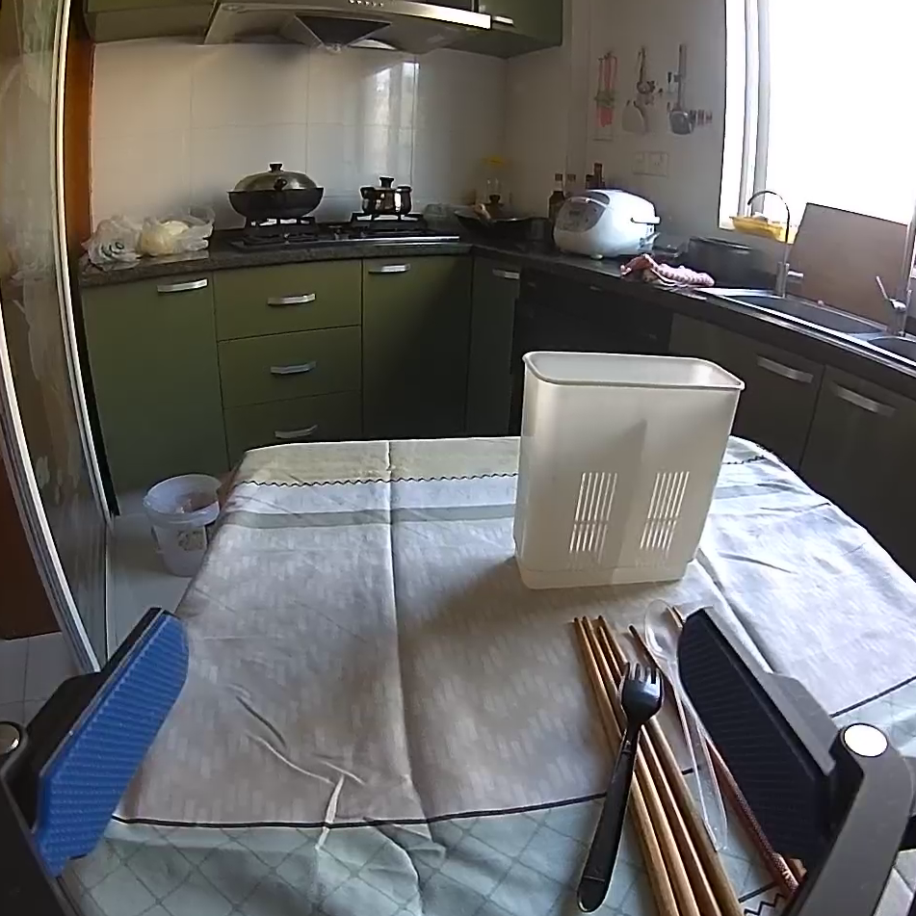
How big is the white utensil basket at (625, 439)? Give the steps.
Physical size ~ 16.5 cm
Opposite edges: (621, 583), (634, 355)
Apparent size = sqrt((634 - 621)**2 + (583 - 355)**2) = 228 px
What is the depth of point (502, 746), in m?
0.289
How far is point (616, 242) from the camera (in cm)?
162.7
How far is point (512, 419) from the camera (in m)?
1.927
